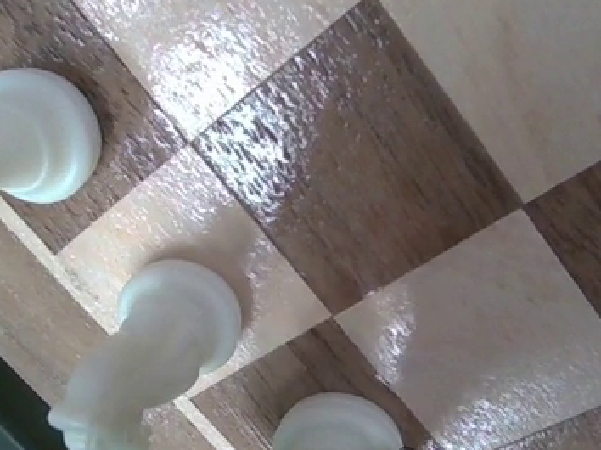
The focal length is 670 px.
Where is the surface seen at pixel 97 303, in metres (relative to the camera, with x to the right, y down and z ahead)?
(-0.031, 0.012, 0.102)

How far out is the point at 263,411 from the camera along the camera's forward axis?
0.103 m

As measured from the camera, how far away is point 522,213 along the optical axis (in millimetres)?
80

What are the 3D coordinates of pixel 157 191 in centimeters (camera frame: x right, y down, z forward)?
(-2.0, -0.5, 9.1)

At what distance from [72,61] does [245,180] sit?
2.7cm

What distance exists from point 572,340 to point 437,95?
0.037 metres

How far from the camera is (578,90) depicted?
0.240 feet

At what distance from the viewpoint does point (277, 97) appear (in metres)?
0.082

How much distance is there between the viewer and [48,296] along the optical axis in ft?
0.340

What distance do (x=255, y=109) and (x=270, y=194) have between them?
1.1 cm

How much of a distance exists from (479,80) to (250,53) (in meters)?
0.027

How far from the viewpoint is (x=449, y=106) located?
77 millimetres

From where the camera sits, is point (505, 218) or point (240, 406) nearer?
point (505, 218)

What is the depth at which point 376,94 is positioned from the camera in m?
0.079

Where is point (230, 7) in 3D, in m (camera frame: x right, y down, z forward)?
(-0.008, -0.025, 0.079)

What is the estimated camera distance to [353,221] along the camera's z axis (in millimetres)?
86

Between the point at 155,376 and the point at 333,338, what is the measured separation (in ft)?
0.087

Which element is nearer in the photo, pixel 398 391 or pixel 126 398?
pixel 126 398

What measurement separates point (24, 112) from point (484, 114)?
0.181 feet

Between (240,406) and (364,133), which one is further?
(240,406)

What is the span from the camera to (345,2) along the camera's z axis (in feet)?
0.247
